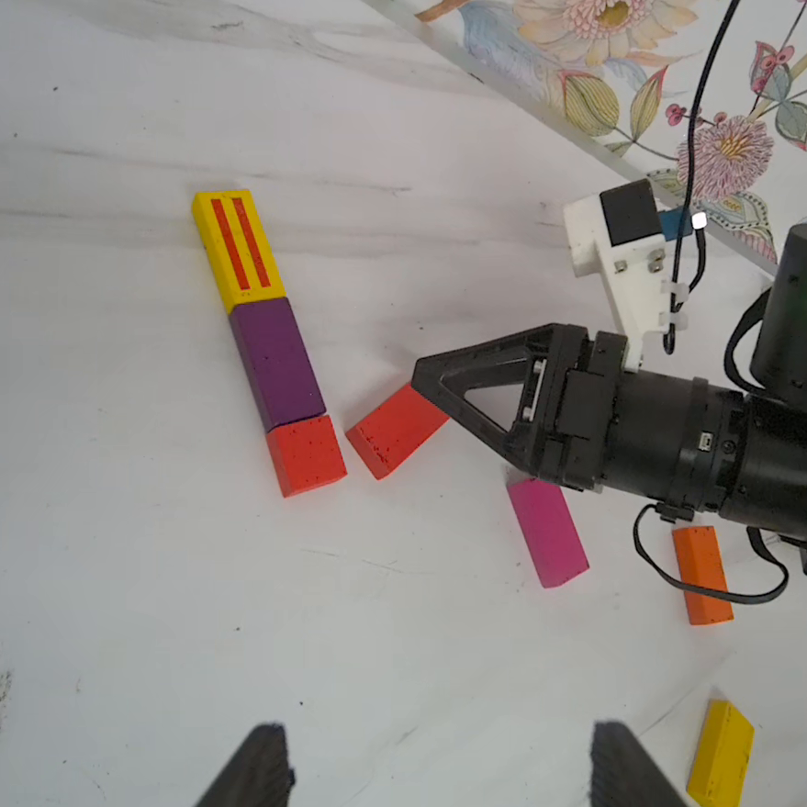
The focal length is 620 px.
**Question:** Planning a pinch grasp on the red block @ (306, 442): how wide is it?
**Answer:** 3.1 cm

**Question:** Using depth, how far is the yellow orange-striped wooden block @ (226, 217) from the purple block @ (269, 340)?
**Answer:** 6.3 cm

